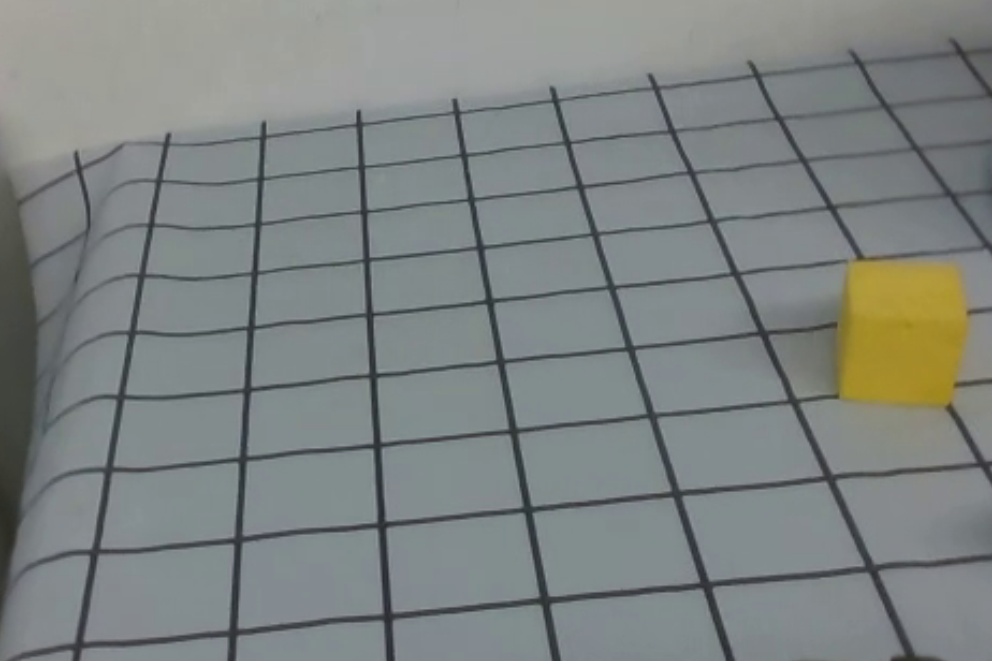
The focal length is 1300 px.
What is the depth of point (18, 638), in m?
0.43
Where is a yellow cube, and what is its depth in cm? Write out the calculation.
Pixel: (900, 329)
Endpoints: (898, 405), (906, 261)
Span in pixels = √((906 − 898)² + (405 − 261)²) = 144 px
Real span ≈ 5.1 cm
Distance = focal length × real span ÷ span in pixels = 1300 × 5.1 ÷ 144 = 46.0 cm
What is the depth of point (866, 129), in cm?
63.0
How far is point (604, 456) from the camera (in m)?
0.47
